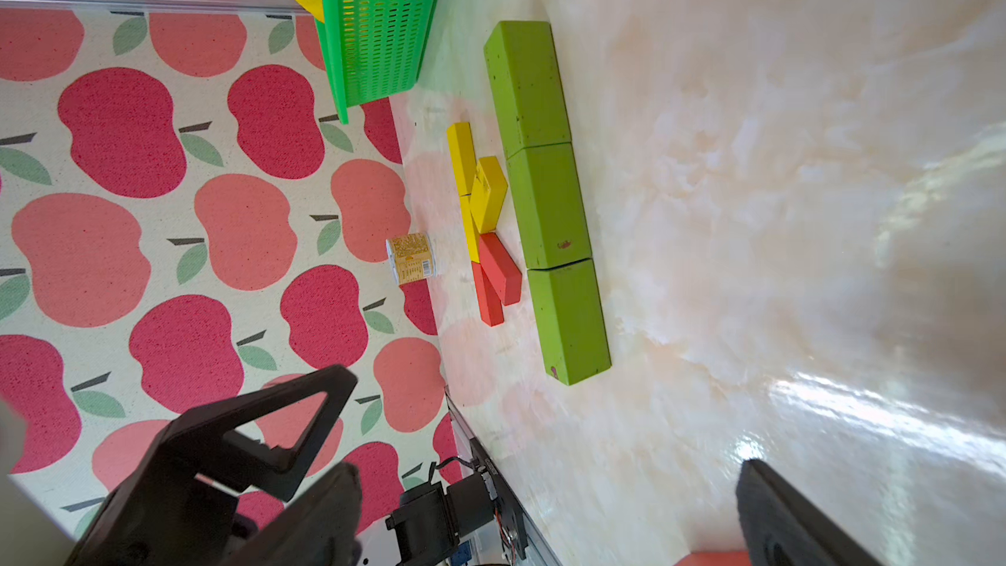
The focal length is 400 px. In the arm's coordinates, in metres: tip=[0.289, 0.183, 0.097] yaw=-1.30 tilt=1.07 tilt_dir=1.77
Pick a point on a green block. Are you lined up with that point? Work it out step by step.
Green block: pixel (566, 293)
Going straight down, the gripper lands at: (778, 368)
Offset right in the image ≈ -0.103 m
Offset up in the image ≈ -0.014 m (measured parallel to the ground, though from here the point appears above the landing spot)
Image right, in the arm's axes = (cos(yaw), sin(yaw)) = (cos(-1.30), sin(-1.30)) = (0.267, -0.964)
Image up, in the arm's axes = (-sin(yaw), cos(yaw)) = (0.964, 0.267)
Move = offset right × image right + offset up × image up = -0.103 × (0.267, -0.964) + (-0.014) × (0.964, 0.267) = (-0.041, 0.096) m
Target = tip + move = (0.289, 0.183) + (-0.041, 0.096) = (0.248, 0.279) m
Distance to move = √((-0.041)² + 0.096²) = 0.104 m
Lined up (within 0.02 m)? 0.104 ≥ 0.02, so no
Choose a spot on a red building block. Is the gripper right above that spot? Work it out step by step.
Red building block: pixel (495, 320)
Going straight down, the gripper lands at: (778, 368)
Offset right in the image ≈ -0.253 m
Offset up in the image ≈ -0.112 m (measured parallel to the ground, though from here the point appears above the landing spot)
Image right, in the arm's axes = (cos(yaw), sin(yaw)) = (cos(-1.30), sin(-1.30)) = (0.267, -0.964)
Image up, in the arm's axes = (-sin(yaw), cos(yaw)) = (0.964, 0.267)
Move = offset right × image right + offset up × image up = -0.253 × (0.267, -0.964) + (-0.112) × (0.964, 0.267) = (-0.176, 0.214) m
Target = tip + move = (0.289, 0.183) + (-0.176, 0.214) = (0.113, 0.397) m
Distance to move = √((-0.176)² + 0.214²) = 0.277 m
Lined up (within 0.02 m)? 0.277 ≥ 0.02, so no
